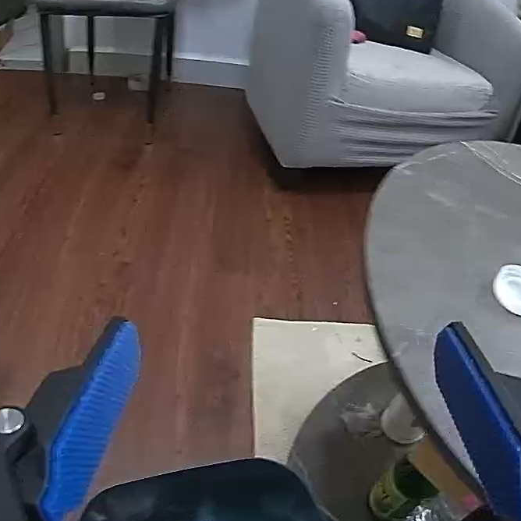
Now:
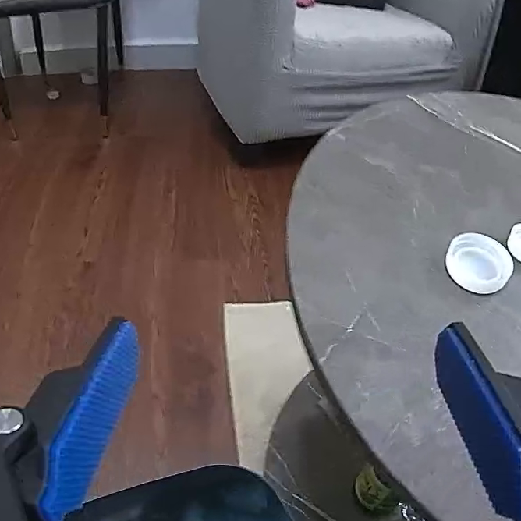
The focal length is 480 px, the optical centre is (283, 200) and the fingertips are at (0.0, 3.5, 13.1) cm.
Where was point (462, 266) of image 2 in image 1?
[507, 291]
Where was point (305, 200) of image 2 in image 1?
[379, 221]
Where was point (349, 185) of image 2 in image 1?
[415, 213]
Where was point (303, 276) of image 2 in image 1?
[380, 285]
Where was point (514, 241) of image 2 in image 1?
out of view
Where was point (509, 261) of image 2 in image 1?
out of view
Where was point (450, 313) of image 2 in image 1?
[485, 327]
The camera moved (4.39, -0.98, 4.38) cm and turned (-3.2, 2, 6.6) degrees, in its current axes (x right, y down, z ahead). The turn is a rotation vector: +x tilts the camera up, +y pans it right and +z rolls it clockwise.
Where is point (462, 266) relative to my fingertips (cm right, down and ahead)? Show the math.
In image 1: (507, 291)
Lens distortion: too large to triangulate
Depth by eye ~ 26.1 cm
Right of the camera ~ 10.3 cm
Down from the camera ~ 3.8 cm
From the fingertips = (right, down, depth) - fingertips = (10.3, 3.8, 26.1) - (0.0, 3.5, 13.1) = (10.3, 0.3, 13.0) cm
Between the fingers? no
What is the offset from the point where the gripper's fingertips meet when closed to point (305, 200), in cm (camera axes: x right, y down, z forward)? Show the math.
In image 1: (379, 221)
Lens distortion: small
With the camera's turn undone = (379, 221) rotated by (3.2, -2, -6.6) degrees = (362, 184)
Shift in x = 362 - 305 = 57 px
Pixels from centre = 362 - 283 = 79 px
Depth = (focal length * move right - pixels from centre * move ahead) / shift = (480 * 4.39 - 79 * 4.38) / 57 = (2107.2 - 346.02) / 57 = 1761.18 / 57 = 30.9 cm
Right of the camera = (x - centre x) * depth / focal length = (305 - 283) * 30.9 / 480 = 1.4 cm
Down from the camera = (y - centre y) * depth / focal length = (200 - 200) * 30.9 / 480 = 0.0 cm
From the fingertips = (right, down, depth) - fingertips = (1.4, 0.0, 30.9) - (0.0, 3.5, 13.1) = (1.4, -3.5, 17.8) cm
Between the fingers? no
